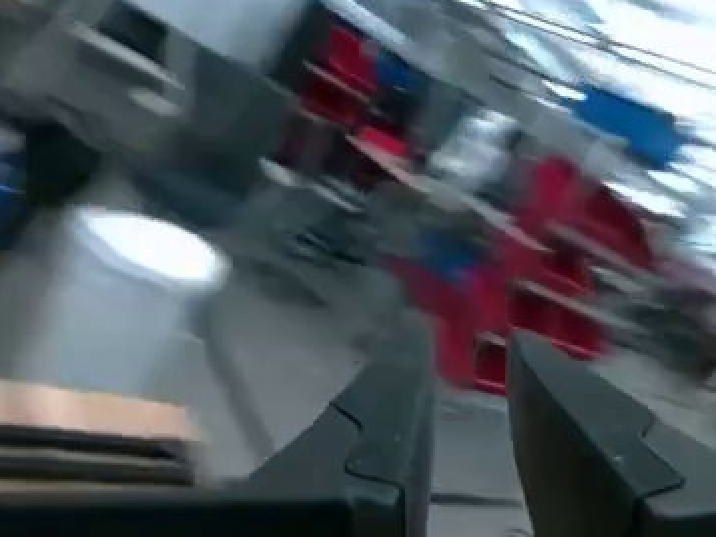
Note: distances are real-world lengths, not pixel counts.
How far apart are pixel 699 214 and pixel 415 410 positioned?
14.314 ft

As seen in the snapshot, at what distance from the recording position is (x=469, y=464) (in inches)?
128.20

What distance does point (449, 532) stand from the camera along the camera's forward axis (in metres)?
2.62

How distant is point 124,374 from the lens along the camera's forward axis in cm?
204.5

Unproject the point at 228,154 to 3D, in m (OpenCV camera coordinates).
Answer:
(-0.603, -0.539, 3.086)

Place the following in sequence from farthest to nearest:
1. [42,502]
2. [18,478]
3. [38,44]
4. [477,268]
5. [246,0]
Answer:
[246,0], [38,44], [477,268], [18,478], [42,502]

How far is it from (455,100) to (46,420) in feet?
15.31

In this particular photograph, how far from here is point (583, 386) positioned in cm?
8.1

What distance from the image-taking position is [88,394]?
958 mm

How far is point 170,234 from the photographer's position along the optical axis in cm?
205.0

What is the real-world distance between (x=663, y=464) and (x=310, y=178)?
382.0 centimetres

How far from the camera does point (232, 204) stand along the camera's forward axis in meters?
3.03

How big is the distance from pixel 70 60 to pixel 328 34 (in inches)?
67.60

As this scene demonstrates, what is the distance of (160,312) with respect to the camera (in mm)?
1974

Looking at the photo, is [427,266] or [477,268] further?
[427,266]

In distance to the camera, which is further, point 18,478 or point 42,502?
point 18,478

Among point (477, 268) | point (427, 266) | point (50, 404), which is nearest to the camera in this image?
point (50, 404)

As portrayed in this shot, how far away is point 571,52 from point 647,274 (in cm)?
188.6

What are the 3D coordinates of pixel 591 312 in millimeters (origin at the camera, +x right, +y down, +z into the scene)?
(1350, 252, 3630)

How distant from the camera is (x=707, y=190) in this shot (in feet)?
12.55

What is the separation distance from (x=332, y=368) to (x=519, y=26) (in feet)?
9.86

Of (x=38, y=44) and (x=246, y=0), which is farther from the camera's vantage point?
(x=246, y=0)

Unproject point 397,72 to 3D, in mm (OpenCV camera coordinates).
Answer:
(314, -1502, 4892)
